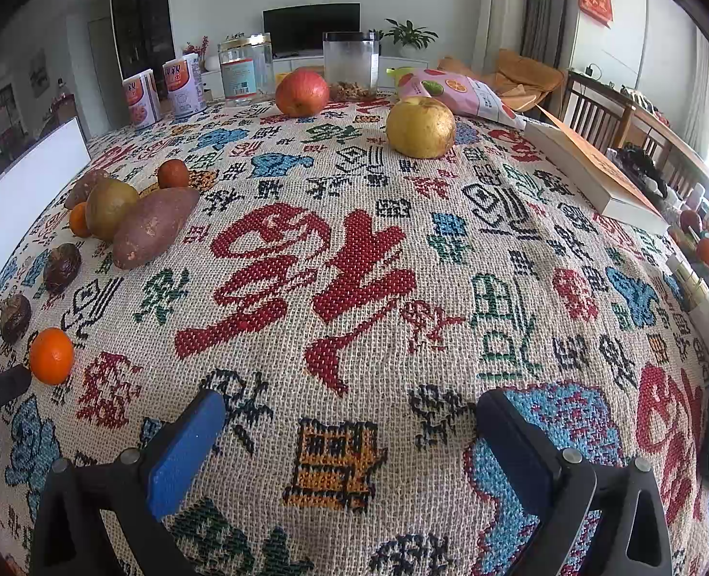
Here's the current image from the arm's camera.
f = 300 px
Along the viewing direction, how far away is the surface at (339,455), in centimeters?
Estimated at 9.6 cm.

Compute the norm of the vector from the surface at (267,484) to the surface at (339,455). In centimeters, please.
About 2.9 cm apart.

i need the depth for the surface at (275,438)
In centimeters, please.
That's 9.9 cm.

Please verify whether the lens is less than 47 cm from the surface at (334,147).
Yes

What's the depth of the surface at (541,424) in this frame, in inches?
Its depth is about 3.9 in.

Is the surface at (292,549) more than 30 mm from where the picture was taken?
Yes

